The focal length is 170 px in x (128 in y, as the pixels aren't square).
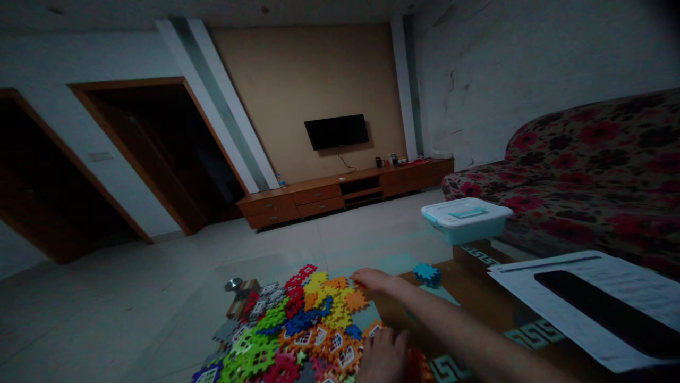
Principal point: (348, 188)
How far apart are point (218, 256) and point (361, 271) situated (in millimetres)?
1790

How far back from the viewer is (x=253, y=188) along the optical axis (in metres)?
2.120

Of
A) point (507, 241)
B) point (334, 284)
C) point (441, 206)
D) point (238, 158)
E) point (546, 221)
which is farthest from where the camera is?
point (238, 158)

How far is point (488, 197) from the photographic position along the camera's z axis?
100.3 centimetres

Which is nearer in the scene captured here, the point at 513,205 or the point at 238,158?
the point at 513,205

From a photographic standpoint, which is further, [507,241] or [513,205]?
[507,241]

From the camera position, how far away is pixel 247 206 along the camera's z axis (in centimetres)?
168.4

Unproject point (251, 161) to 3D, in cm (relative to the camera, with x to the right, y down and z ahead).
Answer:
(-109.9, -41.1, 190.1)

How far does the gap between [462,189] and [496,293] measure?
718 millimetres

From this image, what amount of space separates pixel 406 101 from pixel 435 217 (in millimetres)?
2251

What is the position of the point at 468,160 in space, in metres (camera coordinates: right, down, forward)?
(1.473, -0.461, 2.063)

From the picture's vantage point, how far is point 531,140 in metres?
1.208

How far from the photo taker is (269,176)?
2041 mm

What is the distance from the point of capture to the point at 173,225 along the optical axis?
2.537 m

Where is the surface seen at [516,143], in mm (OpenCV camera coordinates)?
(1304, -461, 1306)

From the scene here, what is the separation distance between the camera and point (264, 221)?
5.842ft

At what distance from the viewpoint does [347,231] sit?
147.2 centimetres

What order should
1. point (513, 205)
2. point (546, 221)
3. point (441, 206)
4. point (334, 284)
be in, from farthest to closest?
point (513, 205) → point (546, 221) → point (441, 206) → point (334, 284)

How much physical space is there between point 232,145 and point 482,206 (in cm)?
219.6

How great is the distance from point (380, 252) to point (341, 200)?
98.2 centimetres

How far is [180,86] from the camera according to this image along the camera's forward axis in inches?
86.74

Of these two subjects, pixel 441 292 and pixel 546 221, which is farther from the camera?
pixel 546 221

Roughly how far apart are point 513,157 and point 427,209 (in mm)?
1302
